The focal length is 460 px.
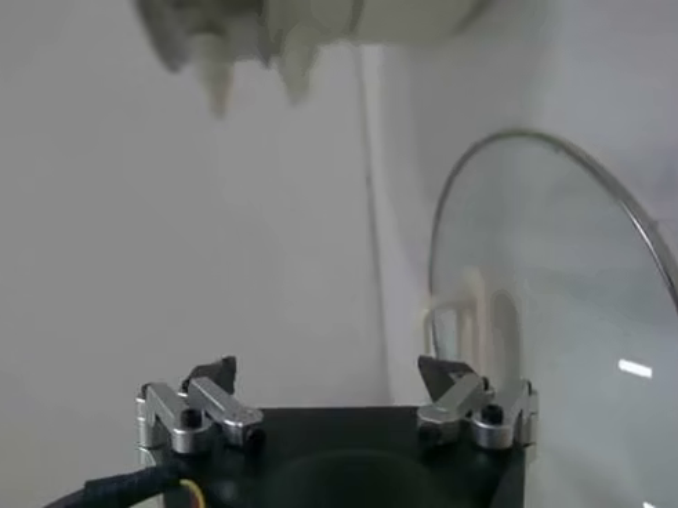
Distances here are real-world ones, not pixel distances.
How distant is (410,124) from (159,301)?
16.50 inches

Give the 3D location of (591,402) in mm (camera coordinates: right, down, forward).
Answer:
(138, 82, 258)

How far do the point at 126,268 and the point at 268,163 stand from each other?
0.823 ft

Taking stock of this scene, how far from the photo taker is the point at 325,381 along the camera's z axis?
2.259 ft

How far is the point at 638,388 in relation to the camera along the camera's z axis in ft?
0.74

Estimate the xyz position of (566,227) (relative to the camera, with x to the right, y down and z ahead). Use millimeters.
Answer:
(126, -15, 262)

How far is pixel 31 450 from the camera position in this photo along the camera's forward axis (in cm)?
62.7

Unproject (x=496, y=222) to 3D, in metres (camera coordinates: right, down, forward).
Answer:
(0.111, -0.022, 0.333)

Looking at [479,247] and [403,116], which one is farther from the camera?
[403,116]

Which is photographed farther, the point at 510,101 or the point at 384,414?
the point at 510,101

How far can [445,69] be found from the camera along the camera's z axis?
0.39 metres

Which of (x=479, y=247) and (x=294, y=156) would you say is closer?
(x=479, y=247)

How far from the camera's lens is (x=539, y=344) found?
0.30 metres

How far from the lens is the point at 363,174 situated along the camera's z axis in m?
0.66

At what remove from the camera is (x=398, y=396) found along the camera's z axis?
0.64 metres

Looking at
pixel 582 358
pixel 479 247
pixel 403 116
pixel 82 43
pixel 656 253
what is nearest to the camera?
pixel 656 253

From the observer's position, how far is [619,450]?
0.24 meters

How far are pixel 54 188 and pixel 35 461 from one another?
40.4 centimetres

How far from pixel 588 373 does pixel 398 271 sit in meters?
0.33

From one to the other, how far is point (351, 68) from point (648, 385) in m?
0.54

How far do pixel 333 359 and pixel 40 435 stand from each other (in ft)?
1.46

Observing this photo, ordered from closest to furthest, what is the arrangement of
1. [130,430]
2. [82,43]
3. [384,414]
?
[384,414]
[82,43]
[130,430]

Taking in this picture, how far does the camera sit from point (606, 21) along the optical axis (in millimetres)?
219
